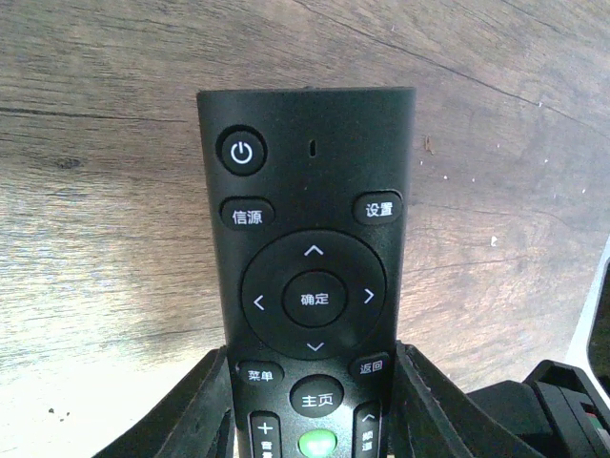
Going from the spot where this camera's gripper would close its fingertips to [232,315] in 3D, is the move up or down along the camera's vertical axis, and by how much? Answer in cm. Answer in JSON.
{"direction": "up", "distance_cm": 1.8}

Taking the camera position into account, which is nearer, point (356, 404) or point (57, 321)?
point (356, 404)

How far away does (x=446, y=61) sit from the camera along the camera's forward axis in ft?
0.655

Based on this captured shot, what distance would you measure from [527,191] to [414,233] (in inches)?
5.66

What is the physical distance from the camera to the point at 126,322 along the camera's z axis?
135mm

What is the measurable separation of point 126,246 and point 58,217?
0.022 m

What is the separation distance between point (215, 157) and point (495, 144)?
0.241m

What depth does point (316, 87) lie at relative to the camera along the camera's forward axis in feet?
0.510

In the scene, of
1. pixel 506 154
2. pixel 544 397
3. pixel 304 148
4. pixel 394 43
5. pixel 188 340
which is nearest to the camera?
pixel 304 148

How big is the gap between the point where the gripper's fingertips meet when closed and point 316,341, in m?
0.022

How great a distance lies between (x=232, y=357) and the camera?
0.262 ft

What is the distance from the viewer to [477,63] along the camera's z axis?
217mm

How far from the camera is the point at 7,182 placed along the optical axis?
103mm

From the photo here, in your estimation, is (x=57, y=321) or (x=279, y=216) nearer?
(x=279, y=216)

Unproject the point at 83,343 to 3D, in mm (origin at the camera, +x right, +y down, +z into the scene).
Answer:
(-78, 39, 128)

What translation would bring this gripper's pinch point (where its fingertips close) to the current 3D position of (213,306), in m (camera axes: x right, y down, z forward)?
(-0.040, -0.004, 0.060)

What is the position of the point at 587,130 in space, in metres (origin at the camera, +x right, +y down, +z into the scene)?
(0.259, -0.095, 0.343)

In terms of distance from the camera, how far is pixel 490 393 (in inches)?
4.75

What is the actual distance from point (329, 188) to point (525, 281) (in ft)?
1.174

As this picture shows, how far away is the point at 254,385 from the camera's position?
0.262 feet

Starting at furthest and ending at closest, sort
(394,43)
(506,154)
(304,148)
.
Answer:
(506,154) > (394,43) > (304,148)

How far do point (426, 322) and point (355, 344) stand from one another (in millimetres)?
204

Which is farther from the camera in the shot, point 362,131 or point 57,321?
point 57,321

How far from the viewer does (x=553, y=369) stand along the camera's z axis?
136 millimetres

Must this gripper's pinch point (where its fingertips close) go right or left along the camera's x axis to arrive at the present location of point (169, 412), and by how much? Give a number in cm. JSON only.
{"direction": "left", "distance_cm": 2.4}

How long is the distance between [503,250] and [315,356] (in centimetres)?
28.0

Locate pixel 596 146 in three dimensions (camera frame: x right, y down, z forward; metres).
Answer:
(0.287, -0.086, 0.368)
